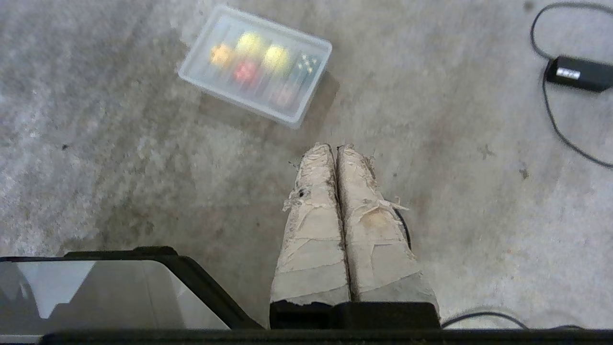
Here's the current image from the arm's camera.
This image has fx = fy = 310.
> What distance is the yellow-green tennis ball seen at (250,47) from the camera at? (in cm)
That's 63.1 cm.
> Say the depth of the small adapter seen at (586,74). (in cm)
Somewhere near 60.0 cm.
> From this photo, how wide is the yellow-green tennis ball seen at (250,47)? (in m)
The yellow-green tennis ball seen at (250,47): about 0.053 m.
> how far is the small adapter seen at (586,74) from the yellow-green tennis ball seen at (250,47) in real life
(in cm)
~67.2 cm
